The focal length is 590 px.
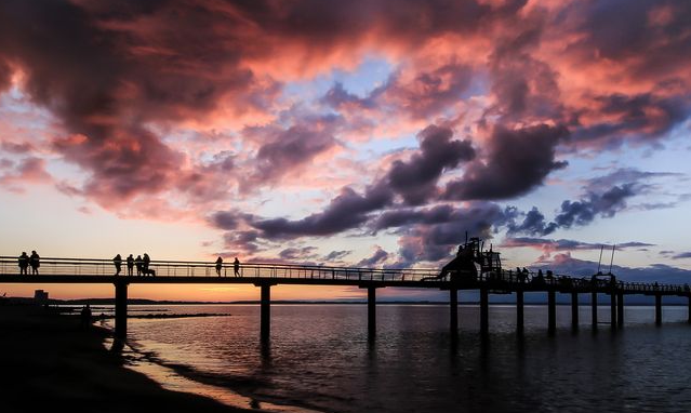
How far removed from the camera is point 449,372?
34.0 m

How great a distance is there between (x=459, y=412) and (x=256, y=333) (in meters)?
55.8

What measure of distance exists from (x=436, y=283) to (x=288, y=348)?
67.7ft

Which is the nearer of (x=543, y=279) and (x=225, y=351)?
(x=225, y=351)

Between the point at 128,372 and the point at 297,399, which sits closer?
the point at 297,399

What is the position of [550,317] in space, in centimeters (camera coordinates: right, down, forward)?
(2672, 1446, 7662)

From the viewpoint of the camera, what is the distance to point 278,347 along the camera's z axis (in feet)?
171

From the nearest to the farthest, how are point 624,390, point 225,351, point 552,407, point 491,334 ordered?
point 552,407 < point 624,390 < point 225,351 < point 491,334

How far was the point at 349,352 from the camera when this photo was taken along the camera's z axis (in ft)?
154

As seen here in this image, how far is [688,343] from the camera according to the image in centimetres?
5995

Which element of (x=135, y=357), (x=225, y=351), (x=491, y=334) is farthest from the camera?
(x=491, y=334)

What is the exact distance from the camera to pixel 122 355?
38.9 metres

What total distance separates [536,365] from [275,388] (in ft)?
62.1

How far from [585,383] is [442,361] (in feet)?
37.6

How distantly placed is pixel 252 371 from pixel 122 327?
74.3 feet

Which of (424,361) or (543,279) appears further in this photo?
(543,279)

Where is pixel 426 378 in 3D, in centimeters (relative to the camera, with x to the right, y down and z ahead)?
(424, 898, 3110)

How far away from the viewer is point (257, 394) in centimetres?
2547

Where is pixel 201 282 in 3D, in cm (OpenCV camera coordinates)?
(-1230, 655, 5189)

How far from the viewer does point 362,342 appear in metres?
59.4

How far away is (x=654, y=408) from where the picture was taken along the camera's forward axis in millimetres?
23287

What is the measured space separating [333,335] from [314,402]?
4918 cm

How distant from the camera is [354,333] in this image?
78.1 m
